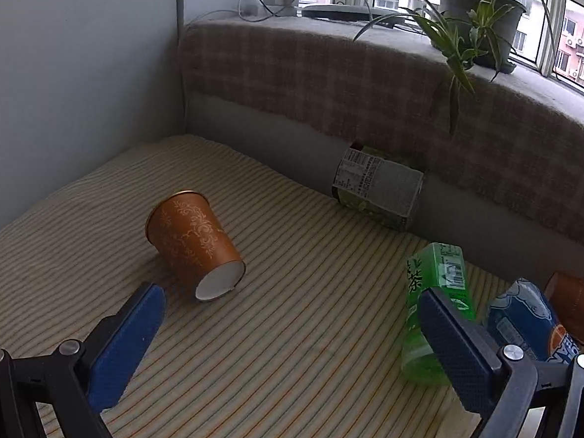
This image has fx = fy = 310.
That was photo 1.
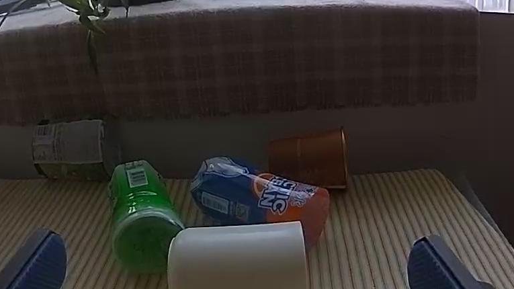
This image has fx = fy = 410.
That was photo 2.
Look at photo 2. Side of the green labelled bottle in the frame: left.
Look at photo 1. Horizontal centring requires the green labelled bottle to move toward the left.
